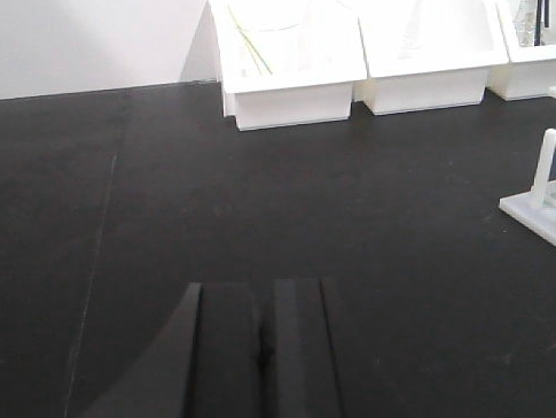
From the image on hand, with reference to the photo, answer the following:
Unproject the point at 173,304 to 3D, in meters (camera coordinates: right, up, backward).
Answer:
(-0.070, -0.064, -0.382)

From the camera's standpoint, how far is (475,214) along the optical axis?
1.522ft

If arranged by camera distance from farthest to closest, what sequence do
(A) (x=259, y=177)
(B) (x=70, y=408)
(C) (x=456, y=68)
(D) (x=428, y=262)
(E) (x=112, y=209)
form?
(C) (x=456, y=68) > (A) (x=259, y=177) > (E) (x=112, y=209) > (D) (x=428, y=262) > (B) (x=70, y=408)

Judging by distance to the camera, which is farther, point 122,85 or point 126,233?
point 122,85

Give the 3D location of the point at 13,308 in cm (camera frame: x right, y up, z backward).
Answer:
(-18.0, -6.8, -38.5)

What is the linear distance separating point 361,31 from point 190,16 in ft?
0.885

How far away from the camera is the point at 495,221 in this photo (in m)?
0.454

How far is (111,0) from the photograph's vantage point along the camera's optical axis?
738mm

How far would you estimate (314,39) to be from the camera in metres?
0.729

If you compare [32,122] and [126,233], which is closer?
[126,233]

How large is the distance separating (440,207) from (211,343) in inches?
16.08

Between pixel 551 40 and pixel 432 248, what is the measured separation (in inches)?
19.17

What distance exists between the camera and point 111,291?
39.8 cm

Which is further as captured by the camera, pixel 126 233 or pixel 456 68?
pixel 456 68

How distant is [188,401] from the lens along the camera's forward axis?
0.257 ft

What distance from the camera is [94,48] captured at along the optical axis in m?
0.766

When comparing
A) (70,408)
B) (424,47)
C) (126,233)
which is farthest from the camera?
(424,47)

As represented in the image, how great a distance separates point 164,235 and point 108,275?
59 millimetres

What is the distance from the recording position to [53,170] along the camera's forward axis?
57.1cm

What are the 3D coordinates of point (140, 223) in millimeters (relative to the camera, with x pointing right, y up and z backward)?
(-116, -12, -475)

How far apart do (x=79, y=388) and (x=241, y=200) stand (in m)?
0.224

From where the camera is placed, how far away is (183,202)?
502 millimetres

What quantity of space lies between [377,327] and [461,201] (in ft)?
0.575
